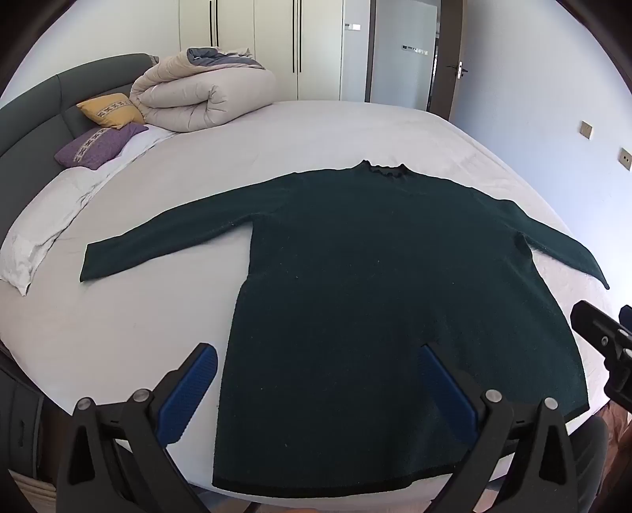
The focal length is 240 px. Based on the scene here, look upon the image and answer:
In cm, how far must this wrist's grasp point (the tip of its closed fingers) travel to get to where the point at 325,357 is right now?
9.2

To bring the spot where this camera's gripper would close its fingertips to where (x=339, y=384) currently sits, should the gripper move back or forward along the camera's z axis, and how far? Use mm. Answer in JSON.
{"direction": "forward", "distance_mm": 63}

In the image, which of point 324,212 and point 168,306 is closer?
point 168,306

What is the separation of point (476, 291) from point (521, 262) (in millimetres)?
136

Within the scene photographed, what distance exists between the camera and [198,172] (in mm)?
509

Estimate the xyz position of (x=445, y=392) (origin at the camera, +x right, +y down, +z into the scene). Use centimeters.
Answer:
(5.3, 4.9, 8.1)

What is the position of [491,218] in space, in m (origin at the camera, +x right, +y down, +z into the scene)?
(0.322, -0.099, 0.353)

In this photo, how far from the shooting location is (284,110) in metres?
0.974

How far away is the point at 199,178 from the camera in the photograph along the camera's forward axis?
1.581 ft

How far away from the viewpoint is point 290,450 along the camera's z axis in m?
0.150

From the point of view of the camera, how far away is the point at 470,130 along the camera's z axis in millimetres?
1593

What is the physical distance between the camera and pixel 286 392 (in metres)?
0.189

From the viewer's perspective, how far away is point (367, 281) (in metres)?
0.273

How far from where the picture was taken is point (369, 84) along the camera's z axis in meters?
2.152

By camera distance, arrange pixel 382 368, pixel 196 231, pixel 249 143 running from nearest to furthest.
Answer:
1. pixel 382 368
2. pixel 196 231
3. pixel 249 143

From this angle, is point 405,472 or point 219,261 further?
point 219,261

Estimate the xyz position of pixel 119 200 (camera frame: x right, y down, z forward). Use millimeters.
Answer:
(-516, -189, 461)

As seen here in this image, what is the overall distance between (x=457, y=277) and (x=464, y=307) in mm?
47

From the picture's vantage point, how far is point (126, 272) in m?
0.293

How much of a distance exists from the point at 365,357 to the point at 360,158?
0.492 meters

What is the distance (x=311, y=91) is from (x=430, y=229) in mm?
2252

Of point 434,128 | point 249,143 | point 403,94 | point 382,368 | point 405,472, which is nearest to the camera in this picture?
point 405,472

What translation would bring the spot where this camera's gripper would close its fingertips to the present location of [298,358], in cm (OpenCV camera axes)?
(-1.5, 4.4, 8.1)

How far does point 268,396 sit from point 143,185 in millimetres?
624

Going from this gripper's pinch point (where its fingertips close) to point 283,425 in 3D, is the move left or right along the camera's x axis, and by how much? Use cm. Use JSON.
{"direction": "left", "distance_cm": 2.6}

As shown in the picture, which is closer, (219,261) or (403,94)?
(219,261)

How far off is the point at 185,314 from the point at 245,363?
0.349 ft
